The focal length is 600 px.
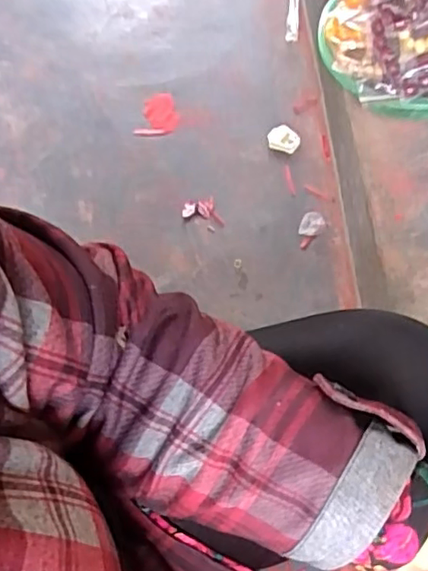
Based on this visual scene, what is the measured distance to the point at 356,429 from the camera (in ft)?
0.951

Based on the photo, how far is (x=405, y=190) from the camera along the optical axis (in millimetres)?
746

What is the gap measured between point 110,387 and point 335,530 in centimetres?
13.0

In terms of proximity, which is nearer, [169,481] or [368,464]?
[368,464]

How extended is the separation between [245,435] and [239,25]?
3.563ft

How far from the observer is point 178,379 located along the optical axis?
0.301 metres

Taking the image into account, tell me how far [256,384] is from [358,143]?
0.576 m

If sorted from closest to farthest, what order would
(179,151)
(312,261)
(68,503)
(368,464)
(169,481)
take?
(68,503) < (368,464) < (169,481) < (312,261) < (179,151)

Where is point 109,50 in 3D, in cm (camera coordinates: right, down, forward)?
(-17.7, -41.0, 128.2)

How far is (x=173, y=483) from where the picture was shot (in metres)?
0.302

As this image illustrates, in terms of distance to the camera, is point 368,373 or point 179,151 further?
point 179,151

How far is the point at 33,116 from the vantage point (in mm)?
1200

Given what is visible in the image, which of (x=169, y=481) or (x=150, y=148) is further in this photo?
(x=150, y=148)

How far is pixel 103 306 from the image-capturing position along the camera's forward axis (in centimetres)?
29.8

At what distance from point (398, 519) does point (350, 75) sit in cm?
61.7

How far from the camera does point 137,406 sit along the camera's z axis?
1.010 feet

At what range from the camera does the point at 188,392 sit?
301 millimetres

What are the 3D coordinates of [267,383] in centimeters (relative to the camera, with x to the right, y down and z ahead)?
(2.8, 5.1, 30.5)

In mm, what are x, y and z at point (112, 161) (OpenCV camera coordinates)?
(-158, -189, 1111)

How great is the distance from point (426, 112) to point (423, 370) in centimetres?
48.2

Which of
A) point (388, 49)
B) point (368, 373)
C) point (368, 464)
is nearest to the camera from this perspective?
point (368, 464)

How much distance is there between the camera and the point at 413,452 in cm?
28.3

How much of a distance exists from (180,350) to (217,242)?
681 mm
